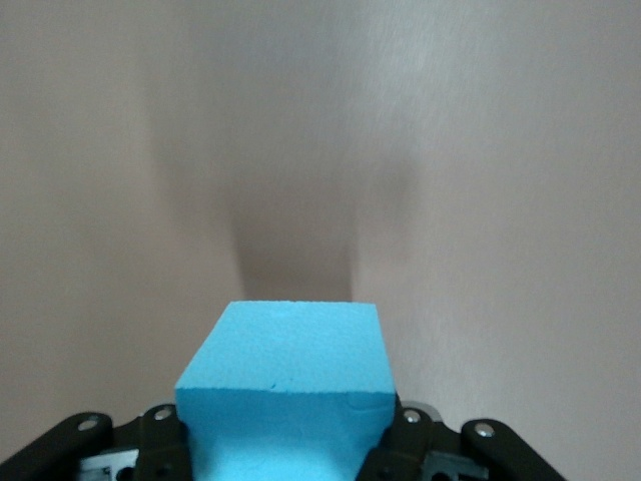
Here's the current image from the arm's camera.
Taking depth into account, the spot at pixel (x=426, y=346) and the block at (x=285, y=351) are 0.126 meters apart.
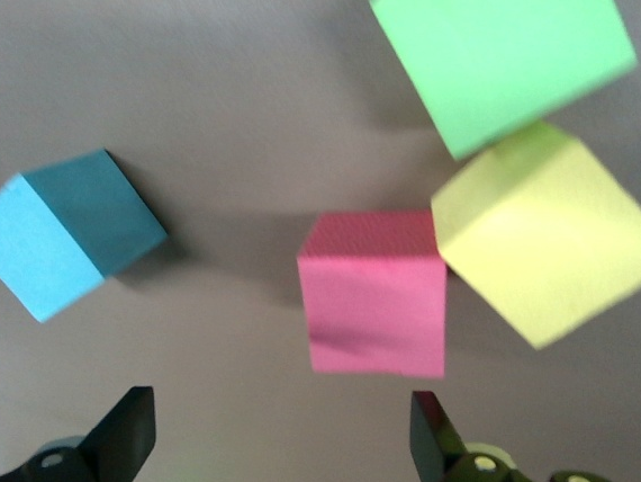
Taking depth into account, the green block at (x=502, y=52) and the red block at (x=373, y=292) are 0.098 meters apart.
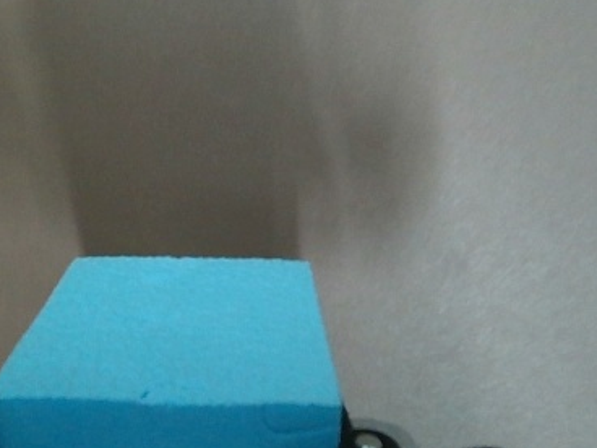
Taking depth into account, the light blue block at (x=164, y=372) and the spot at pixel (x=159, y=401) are 0.008 meters apart.
